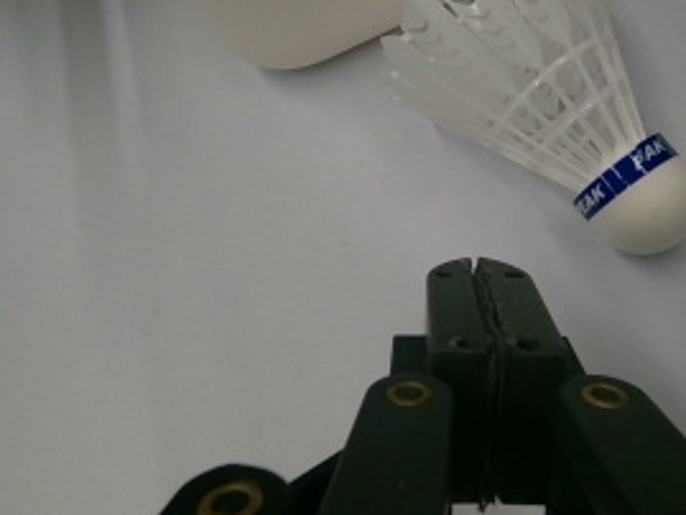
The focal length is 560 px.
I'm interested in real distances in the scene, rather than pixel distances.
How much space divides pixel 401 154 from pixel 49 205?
5.27 inches

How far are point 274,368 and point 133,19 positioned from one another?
0.570ft

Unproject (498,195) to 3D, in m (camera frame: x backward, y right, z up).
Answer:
(-0.156, 0.045, 0.018)

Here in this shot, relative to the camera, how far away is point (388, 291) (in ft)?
0.511

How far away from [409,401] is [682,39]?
0.501ft

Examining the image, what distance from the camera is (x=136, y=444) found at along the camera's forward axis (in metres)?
0.166

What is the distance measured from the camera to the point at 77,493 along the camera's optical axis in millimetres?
166

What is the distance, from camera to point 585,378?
69 mm

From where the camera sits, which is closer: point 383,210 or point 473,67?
point 473,67

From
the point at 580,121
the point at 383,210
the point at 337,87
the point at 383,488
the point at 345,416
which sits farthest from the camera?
the point at 337,87

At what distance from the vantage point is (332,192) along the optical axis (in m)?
0.176

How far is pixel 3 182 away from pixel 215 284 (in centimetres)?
11.2

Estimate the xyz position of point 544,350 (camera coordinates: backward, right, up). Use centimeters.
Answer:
(-7.1, 2.7, -1.2)

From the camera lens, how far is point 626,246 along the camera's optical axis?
126 mm

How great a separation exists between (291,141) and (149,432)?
100mm

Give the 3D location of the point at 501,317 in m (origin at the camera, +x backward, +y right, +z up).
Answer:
(-0.079, 0.023, -0.009)

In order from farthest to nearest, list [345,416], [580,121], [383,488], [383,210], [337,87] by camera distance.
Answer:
[337,87] > [383,210] > [345,416] > [580,121] > [383,488]

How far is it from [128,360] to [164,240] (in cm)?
4.0

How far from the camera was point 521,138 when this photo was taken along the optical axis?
13.3 centimetres

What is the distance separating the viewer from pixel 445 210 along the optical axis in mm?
160

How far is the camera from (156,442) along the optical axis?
0.163m

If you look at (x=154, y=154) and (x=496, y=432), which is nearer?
(x=496, y=432)

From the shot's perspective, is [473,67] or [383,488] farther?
[473,67]
